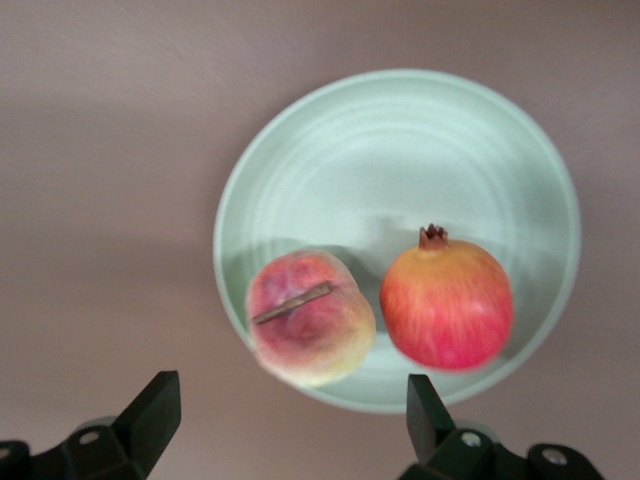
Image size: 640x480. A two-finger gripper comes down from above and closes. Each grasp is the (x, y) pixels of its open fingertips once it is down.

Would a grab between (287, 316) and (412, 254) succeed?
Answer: No

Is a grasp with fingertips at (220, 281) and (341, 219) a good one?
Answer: No

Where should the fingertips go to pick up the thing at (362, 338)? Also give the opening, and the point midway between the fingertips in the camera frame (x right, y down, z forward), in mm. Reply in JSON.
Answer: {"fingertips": [[243, 283], [375, 347]], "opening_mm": 90, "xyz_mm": [-7, 45, 235]}

